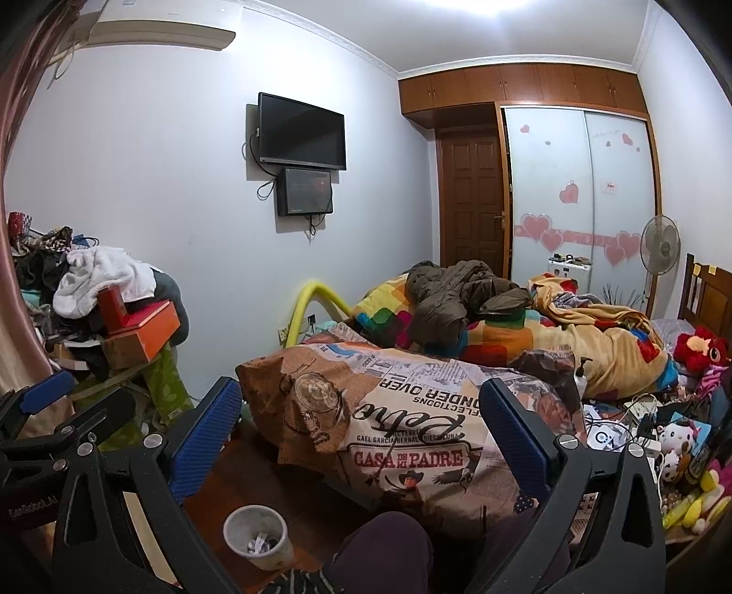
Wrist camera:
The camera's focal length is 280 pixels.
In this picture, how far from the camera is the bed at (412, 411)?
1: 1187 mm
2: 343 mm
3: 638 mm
3: 638 mm
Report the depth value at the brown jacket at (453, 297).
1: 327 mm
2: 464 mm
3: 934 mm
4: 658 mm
3: 934 mm
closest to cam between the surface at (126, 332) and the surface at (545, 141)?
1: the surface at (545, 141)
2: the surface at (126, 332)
2: the surface at (126, 332)
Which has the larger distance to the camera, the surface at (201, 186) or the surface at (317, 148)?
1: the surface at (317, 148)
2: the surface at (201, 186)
1: the surface at (317, 148)
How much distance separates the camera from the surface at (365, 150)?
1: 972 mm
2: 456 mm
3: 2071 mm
3: 2071 mm
